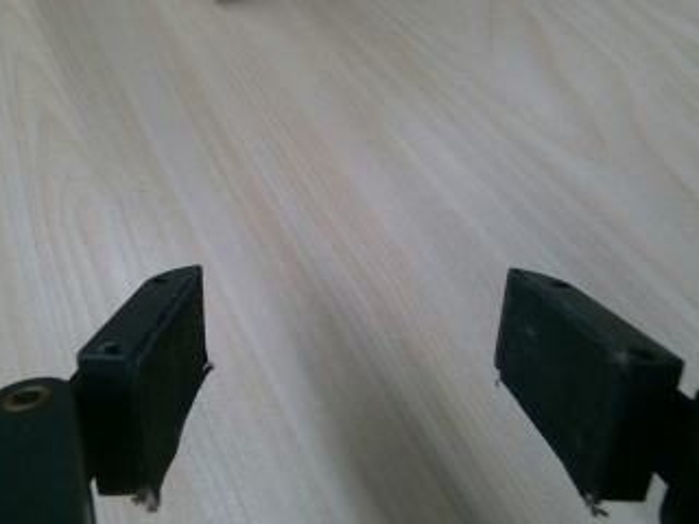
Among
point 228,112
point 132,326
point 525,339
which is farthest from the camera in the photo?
point 228,112

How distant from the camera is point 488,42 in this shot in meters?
0.189

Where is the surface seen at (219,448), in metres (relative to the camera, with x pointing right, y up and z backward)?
(-0.042, -0.060, -0.148)

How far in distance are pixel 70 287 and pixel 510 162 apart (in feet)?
0.552

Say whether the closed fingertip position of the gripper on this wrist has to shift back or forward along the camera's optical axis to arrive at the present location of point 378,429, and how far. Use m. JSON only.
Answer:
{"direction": "forward", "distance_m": 0.034}

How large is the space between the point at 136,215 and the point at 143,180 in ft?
0.051

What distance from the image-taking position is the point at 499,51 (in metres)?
0.188

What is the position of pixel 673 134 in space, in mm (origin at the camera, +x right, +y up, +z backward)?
(108, 43, -170)

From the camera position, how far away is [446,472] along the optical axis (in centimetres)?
14.1

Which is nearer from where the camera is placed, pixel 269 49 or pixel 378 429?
pixel 378 429

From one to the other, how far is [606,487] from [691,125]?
144 mm

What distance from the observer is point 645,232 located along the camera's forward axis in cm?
15.9

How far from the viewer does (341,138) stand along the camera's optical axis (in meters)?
0.182

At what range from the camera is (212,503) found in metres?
0.143

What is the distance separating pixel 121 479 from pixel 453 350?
0.352 ft

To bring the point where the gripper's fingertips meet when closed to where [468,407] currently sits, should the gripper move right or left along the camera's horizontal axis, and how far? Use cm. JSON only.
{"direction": "right", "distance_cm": 3.7}

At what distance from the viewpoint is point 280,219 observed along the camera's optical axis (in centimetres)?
17.3

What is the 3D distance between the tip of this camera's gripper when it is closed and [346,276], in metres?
0.051

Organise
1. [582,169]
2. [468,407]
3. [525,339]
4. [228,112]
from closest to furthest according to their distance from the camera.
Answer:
[525,339] → [468,407] → [582,169] → [228,112]

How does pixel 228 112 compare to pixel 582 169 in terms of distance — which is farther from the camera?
pixel 228 112

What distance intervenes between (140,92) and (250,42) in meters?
0.053

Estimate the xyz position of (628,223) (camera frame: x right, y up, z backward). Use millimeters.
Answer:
(89, 12, -161)

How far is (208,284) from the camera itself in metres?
0.167

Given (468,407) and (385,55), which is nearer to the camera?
(468,407)

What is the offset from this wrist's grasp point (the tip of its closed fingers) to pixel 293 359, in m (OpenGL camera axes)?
(-0.017, -0.023, -0.043)

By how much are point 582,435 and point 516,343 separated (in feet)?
0.075

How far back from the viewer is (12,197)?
0.618 ft
